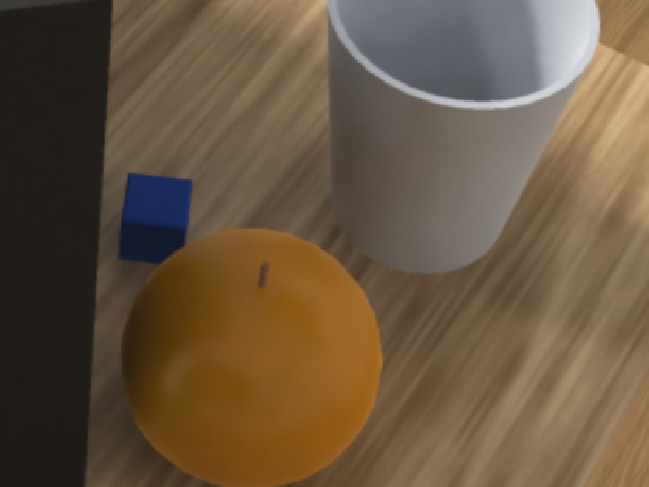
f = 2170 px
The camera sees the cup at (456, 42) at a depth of 0.766 m.
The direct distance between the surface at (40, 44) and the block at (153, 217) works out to 0.212 m.
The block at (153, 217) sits 0.736 m from the camera.
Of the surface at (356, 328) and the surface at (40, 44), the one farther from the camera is the surface at (356, 328).
